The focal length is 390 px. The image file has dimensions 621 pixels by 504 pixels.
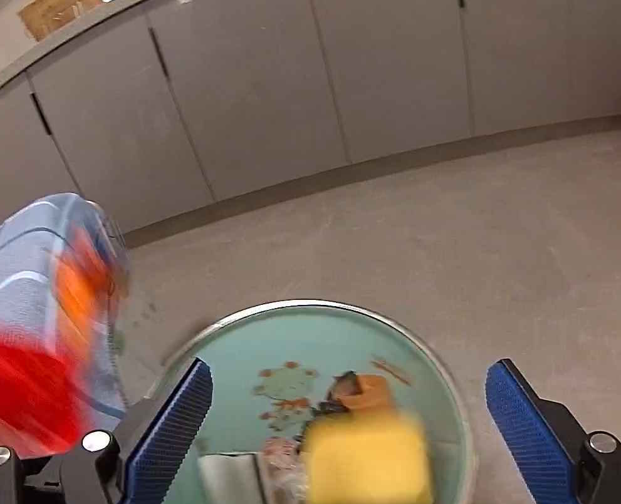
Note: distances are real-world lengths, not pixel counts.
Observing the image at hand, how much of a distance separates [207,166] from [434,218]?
666 mm

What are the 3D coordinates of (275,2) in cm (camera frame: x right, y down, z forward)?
(-10.4, -63.9, 84.1)

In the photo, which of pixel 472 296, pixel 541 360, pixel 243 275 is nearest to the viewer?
pixel 541 360

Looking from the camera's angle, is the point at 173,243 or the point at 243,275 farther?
the point at 173,243

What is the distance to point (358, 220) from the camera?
105.5 cm

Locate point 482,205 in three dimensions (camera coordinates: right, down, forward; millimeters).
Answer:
(462, -130, 967)

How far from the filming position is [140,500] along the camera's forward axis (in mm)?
64

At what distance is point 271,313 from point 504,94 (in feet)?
3.64

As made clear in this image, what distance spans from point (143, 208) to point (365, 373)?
1068 millimetres

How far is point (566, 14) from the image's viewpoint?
84.4 centimetres

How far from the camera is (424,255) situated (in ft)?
2.90

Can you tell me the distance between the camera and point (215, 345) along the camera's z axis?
281 millimetres

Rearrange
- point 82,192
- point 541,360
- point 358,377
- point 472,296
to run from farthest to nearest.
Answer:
1. point 82,192
2. point 472,296
3. point 541,360
4. point 358,377

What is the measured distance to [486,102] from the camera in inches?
40.93

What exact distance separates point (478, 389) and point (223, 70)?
958mm

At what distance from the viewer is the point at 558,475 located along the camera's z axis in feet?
0.20

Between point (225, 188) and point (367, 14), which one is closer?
point (367, 14)

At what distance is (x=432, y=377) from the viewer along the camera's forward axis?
0.735 feet

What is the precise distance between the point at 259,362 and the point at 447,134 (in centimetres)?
102.2

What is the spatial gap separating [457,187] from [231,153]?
26.10 inches

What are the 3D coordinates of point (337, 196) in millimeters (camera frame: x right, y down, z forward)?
(81, -170, 1173)

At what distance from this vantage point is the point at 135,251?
1.26m

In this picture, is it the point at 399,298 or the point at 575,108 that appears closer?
the point at 399,298
